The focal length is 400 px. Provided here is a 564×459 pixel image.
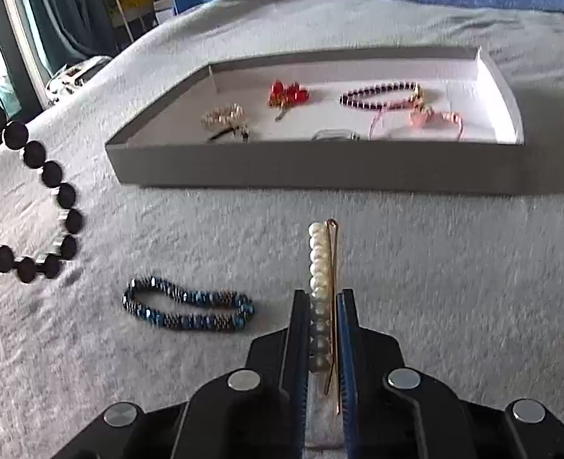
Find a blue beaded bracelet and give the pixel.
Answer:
(189, 311)

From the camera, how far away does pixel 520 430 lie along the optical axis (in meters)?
0.058

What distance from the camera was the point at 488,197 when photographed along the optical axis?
0.696 ft

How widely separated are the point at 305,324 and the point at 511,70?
1.343ft

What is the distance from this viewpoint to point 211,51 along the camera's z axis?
59.7 centimetres

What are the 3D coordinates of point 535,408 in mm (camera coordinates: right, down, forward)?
(51, 38, 63)

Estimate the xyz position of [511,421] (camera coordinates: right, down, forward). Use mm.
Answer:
(44, 39, 62)

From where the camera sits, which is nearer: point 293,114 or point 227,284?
point 227,284

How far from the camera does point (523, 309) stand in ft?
0.499

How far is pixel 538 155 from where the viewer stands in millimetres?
232

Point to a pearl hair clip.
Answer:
[321, 266]

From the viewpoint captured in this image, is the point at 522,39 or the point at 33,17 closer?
the point at 522,39

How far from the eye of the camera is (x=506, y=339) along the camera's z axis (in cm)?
14.4

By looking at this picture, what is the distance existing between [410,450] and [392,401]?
0.012 metres

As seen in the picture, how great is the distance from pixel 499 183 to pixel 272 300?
14.4 centimetres

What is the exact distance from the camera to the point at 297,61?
15.17 inches

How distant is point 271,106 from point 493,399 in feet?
1.037

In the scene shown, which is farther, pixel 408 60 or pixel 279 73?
pixel 279 73

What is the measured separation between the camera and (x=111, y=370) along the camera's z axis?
0.572 feet
